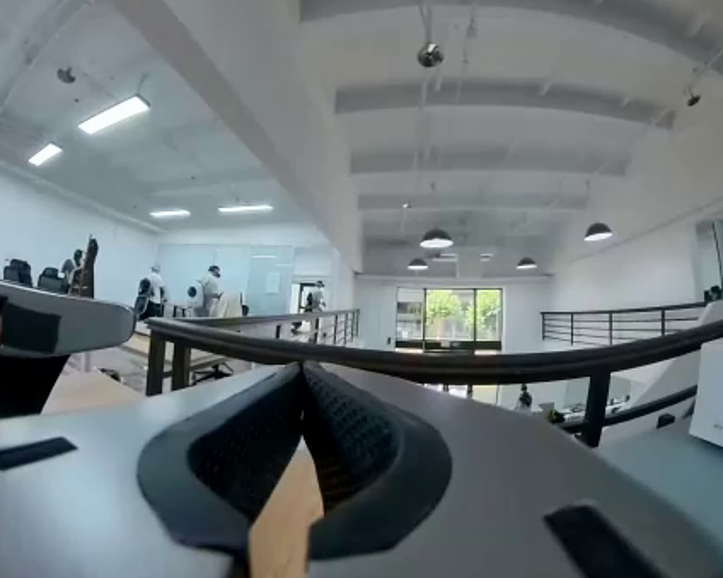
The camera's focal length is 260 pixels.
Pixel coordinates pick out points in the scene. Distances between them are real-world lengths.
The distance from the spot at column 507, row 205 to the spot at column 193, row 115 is six hundred sixteen centimetres.
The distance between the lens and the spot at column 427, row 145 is three hundred ninety centimetres.
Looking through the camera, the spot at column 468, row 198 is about five hundred thirty-eight centimetres away.
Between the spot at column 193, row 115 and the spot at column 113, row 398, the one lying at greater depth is the spot at column 193, row 115.
